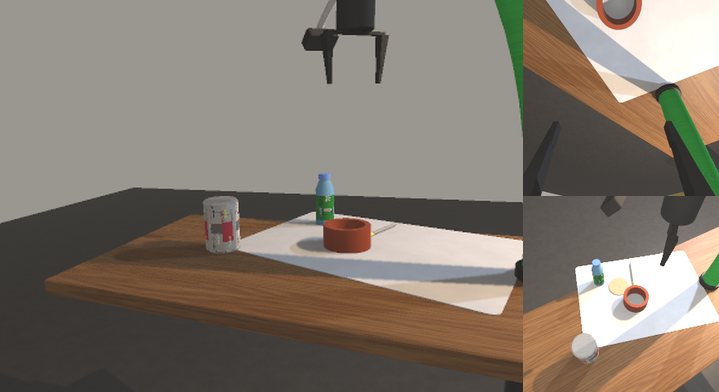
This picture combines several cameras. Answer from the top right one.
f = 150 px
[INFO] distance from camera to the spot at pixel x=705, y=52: 45.8 cm
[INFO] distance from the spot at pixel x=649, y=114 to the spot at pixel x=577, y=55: 37.6 cm
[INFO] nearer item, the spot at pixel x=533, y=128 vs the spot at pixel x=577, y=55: The spot at pixel x=577, y=55
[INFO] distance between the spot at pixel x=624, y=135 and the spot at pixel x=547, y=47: 193.3 cm
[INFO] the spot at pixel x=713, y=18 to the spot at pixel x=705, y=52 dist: 9.3 cm
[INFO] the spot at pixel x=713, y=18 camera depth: 39.5 cm
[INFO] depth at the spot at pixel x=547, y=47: 42.0 cm
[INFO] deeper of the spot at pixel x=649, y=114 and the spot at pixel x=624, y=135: The spot at pixel x=624, y=135
